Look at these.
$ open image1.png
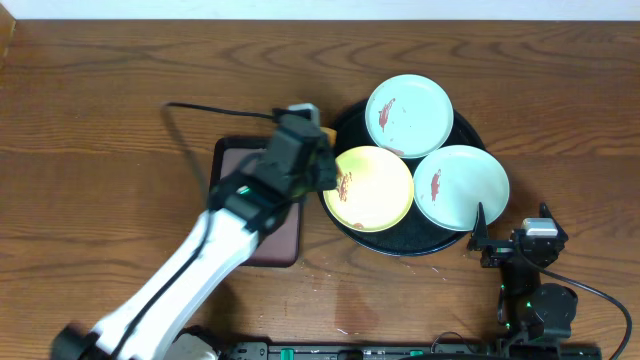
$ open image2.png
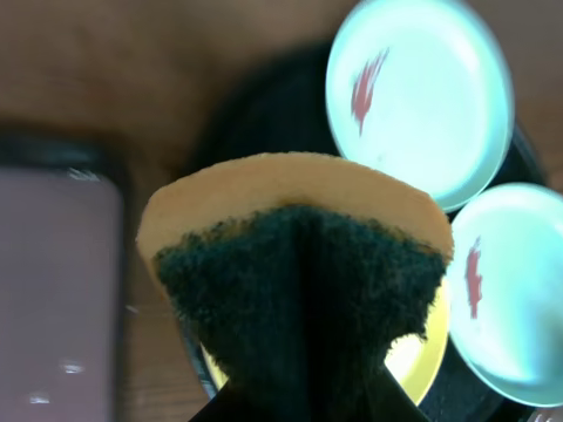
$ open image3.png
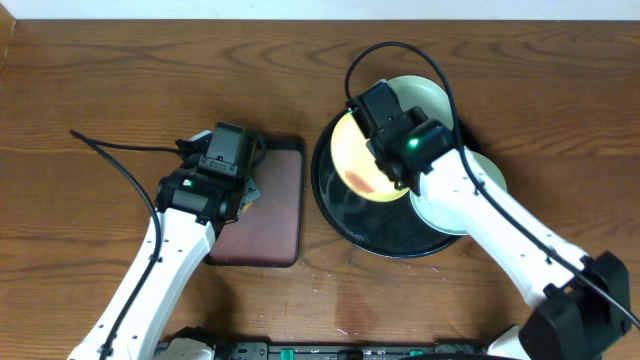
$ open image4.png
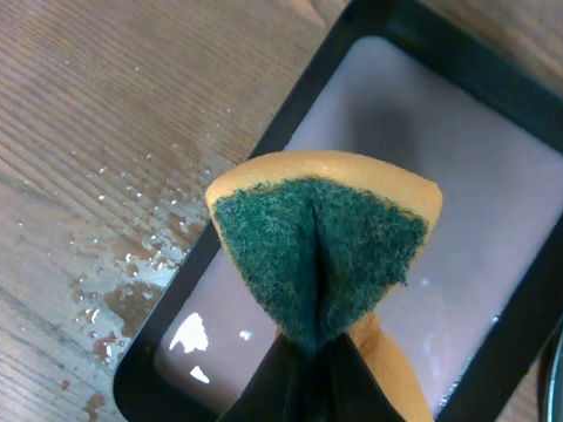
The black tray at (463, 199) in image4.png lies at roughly 22.7 cm from the camera.
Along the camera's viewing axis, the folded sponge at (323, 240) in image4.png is 8.7 cm out.
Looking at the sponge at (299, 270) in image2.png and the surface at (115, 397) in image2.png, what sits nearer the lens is the sponge at (299, 270) in image2.png.
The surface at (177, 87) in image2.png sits 27.7 cm from the camera.
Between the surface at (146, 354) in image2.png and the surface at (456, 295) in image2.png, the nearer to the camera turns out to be the surface at (146, 354) in image2.png.
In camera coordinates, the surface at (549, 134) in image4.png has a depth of 21.6 cm.
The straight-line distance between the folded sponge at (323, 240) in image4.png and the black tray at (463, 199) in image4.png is 17.4 cm.
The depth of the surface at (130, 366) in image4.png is 21.1 cm.
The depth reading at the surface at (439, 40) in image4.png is 20.6 cm.
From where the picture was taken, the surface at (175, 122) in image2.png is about 27.2 cm away.
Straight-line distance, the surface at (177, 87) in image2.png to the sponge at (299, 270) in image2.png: 24.3 cm.
